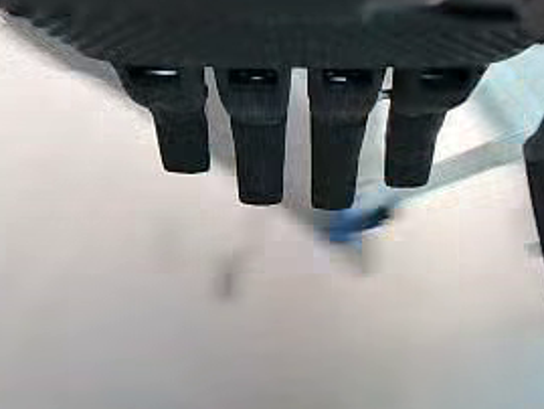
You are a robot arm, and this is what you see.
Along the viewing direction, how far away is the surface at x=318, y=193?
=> approximately 15.4 cm
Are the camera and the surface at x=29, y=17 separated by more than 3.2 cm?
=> yes
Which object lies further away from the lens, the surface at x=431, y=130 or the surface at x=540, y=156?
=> the surface at x=431, y=130
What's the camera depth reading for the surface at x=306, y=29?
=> approximately 7.7 cm
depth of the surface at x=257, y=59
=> approximately 9.0 cm
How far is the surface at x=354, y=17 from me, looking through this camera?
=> approximately 7.2 cm
